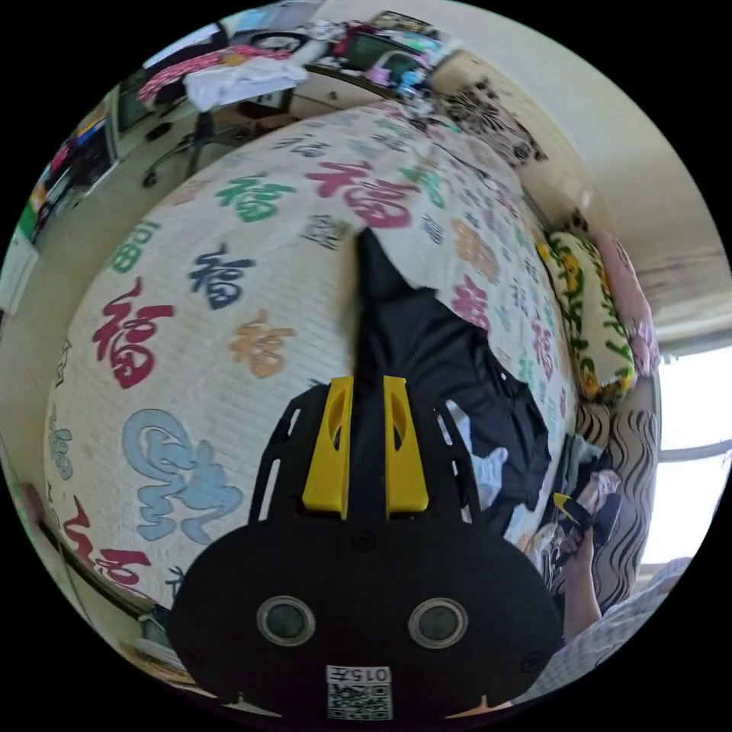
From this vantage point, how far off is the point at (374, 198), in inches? 11.9in.
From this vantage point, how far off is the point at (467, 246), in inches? 16.3in.
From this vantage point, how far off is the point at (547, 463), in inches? 18.9in.
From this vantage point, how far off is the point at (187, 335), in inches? 6.9in.
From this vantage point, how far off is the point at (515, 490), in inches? 15.0in.
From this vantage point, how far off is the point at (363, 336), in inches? 10.2in.
